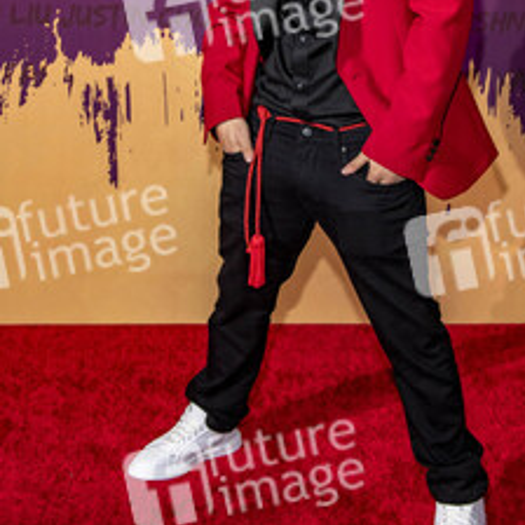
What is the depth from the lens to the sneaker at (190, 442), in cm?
241.9
